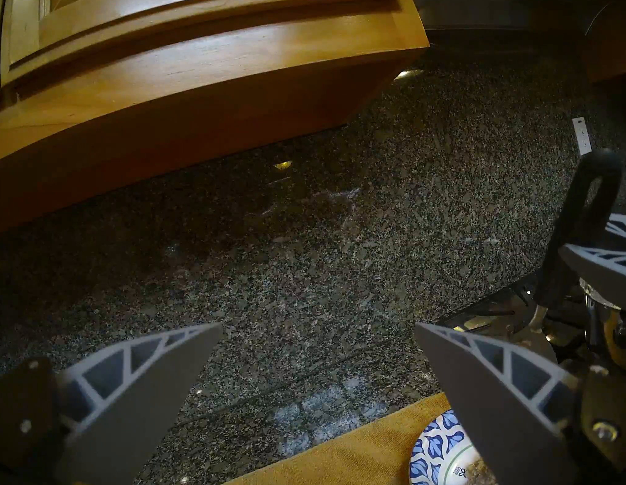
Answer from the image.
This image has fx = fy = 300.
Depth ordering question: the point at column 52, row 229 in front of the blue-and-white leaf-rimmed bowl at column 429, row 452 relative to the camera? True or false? False.
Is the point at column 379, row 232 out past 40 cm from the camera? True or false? True.
